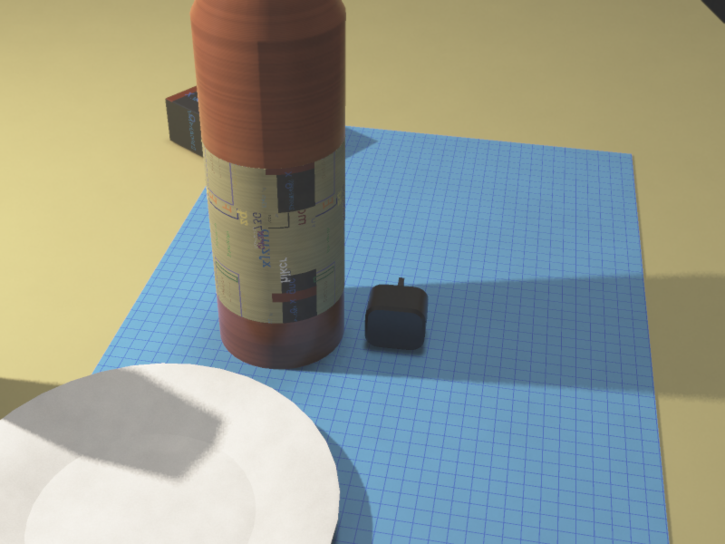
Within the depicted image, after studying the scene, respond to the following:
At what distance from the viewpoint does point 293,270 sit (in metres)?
0.595

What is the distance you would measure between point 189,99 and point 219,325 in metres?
0.291

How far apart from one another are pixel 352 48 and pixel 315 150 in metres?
0.558

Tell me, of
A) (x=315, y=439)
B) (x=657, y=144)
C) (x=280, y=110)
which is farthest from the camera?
(x=657, y=144)

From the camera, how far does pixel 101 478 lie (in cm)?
55.8

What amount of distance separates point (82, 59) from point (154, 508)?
653mm

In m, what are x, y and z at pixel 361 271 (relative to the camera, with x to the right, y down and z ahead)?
(-0.001, 0.000, 0.733)

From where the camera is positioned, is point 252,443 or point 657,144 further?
point 657,144

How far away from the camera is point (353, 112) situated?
0.953 metres

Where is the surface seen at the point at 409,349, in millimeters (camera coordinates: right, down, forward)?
(32, 53, 657)

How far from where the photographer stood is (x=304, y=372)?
640mm

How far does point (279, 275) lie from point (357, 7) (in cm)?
67.5

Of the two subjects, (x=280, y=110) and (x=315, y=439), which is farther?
(x=315, y=439)

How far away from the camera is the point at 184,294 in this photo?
27.83 inches

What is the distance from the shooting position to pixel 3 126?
91.8 cm

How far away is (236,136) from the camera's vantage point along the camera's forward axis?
54.2 centimetres

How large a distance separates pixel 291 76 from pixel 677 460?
32.7 cm

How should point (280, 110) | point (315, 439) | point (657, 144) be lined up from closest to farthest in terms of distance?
point (280, 110)
point (315, 439)
point (657, 144)

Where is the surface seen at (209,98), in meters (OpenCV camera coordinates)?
(-0.086, -0.098, 0.540)

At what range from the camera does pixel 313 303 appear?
2.026 feet

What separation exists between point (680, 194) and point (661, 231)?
6.7 cm

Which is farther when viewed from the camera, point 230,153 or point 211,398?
point 211,398

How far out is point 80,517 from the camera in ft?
1.754
